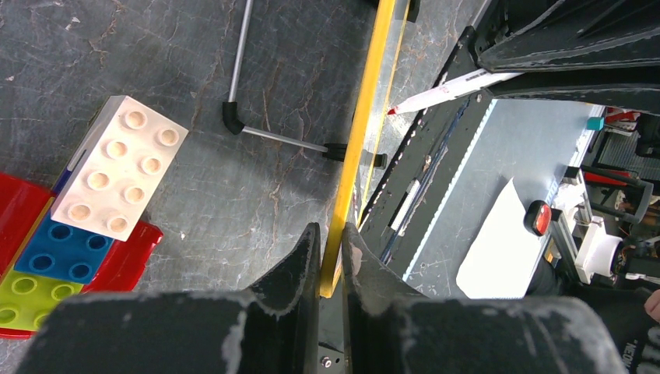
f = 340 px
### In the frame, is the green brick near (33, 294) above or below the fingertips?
Below.

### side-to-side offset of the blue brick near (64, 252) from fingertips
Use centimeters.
13.1 left

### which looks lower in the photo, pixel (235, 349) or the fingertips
Pixel (235, 349).

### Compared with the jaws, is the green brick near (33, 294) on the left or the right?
left

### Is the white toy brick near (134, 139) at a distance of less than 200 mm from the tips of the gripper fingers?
Yep.

